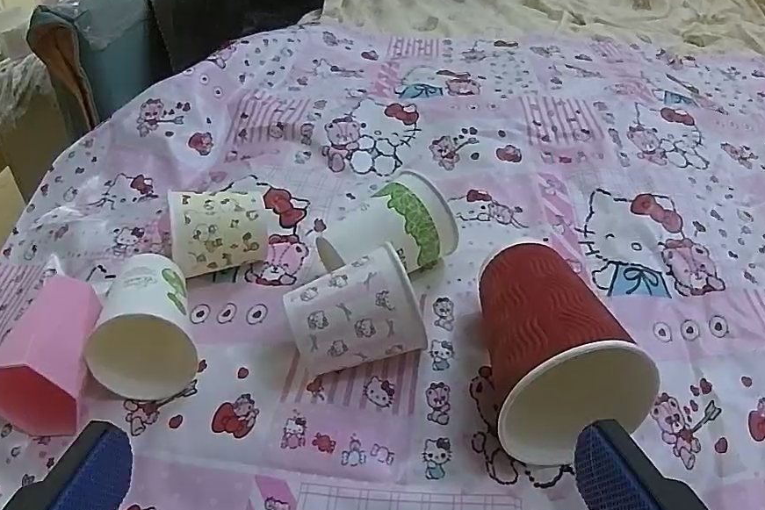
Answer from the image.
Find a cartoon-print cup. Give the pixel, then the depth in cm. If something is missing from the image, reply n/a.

(356, 311), 30.2 cm

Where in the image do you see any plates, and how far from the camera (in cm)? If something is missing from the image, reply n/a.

n/a

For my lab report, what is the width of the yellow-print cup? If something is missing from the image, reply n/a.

Roughly 6.9 cm.

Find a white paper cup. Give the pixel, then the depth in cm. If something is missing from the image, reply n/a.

(140, 328), 29.9 cm

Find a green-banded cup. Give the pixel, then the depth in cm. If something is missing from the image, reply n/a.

(392, 222), 36.0 cm

